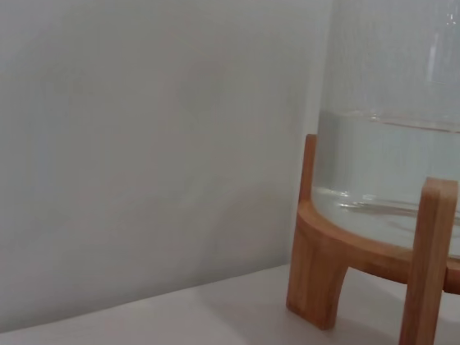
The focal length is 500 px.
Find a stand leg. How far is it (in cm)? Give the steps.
Position in the image: (435, 222)
Opposite edges: (409, 273), (444, 278)
Span in the image = sqrt((444 - 409)**2 + (278 - 273)**2) = 35 px
Real span ~ 1.5 cm
Distance from the camera = focal length * real span / span in the image = 500 * 1.5 / 35 = 21.4 cm
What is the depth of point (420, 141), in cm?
27.4
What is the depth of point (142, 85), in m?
0.366
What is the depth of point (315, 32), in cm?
45.6
